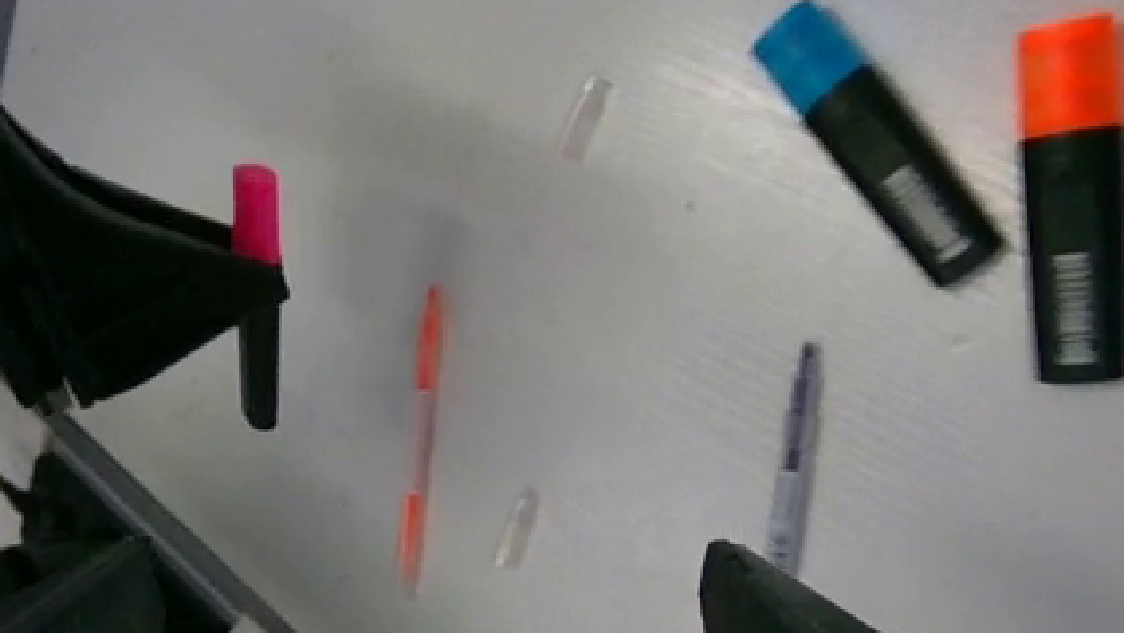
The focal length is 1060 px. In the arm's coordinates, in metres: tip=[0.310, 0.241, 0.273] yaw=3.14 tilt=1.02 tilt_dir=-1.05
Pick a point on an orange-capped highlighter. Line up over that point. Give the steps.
Orange-capped highlighter: pixel (1069, 60)
Going straight down, the gripper lands at: (933, 465)
Error right in the picture ≈ 0.041 m
Error up in the picture ≈ 0.118 m
Picture right, in the arm's axes = (cos(yaw), sin(yaw)) = (cos(3.14), sin(3.14)) = (-1.000, 0.002)
Picture up, in the arm's axes = (-sin(yaw), cos(yaw)) = (-0.002, -1.000)
Move = error right × picture right + error up × picture up = 0.041 × (-1.000, 0.002) + 0.118 × (-0.002, -1.000) = (-0.041, -0.118) m
New position = tip + move = (0.310, 0.241) + (-0.041, -0.118) = (0.269, 0.123) m
Distance to move = √((-0.041)² + (-0.118)²) = 0.125 m
Already lined up (within 0.02 m)? 0.125 ≥ 0.02, so no
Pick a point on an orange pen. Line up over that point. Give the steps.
Orange pen: pixel (411, 529)
Going straight down, the gripper lands at: (933, 465)
Error right in the picture ≈ -0.229 m
Error up in the picture ≈ -0.041 m
Picture right, in the arm's axes = (cos(yaw), sin(yaw)) = (cos(3.14), sin(3.14)) = (-1.000, 0.002)
Picture up, in the arm's axes = (-sin(yaw), cos(yaw)) = (-0.002, -1.000)
Move = error right × picture right + error up × picture up = -0.229 × (-1.000, 0.002) + (-0.041) × (-0.002, -1.000) = (0.229, 0.041) m
New position = tip + move = (0.310, 0.241) + (0.229, 0.041) = (0.539, 0.282) m
Distance to move = √(0.229² + 0.041²) = 0.233 m
Already lined up (within 0.02 m)? 0.233 ≥ 0.02, so no
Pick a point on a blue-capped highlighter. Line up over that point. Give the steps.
Blue-capped highlighter: pixel (849, 103)
Going straight down, the gripper lands at: (933, 465)
Error right in the picture ≈ -0.022 m
Error up in the picture ≈ 0.116 m
Picture right, in the arm's axes = (cos(yaw), sin(yaw)) = (cos(3.14), sin(3.14)) = (-1.000, 0.002)
Picture up, in the arm's axes = (-sin(yaw), cos(yaw)) = (-0.002, -1.000)
Move = error right × picture right + error up × picture up = -0.022 × (-1.000, 0.002) + 0.116 × (-0.002, -1.000) = (0.022, -0.116) m
New position = tip + move = (0.310, 0.241) + (0.022, -0.116) = (0.332, 0.125) m
Distance to move = √(0.022² + (-0.116)²) = 0.118 m
Already lined up (within 0.02 m)? 0.118 ≥ 0.02, so no
